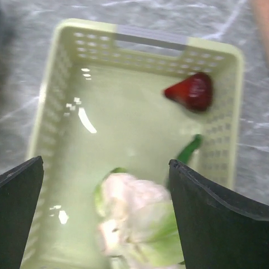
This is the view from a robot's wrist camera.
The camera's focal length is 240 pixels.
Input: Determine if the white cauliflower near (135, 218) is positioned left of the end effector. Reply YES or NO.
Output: NO
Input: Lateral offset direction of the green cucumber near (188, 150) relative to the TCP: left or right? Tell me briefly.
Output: Hmm, right.
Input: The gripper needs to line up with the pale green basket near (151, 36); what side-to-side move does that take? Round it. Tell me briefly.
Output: 0.05 metres to the right, more or less.
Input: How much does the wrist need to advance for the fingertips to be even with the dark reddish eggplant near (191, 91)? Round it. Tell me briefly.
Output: About 0.15 metres, forward only.
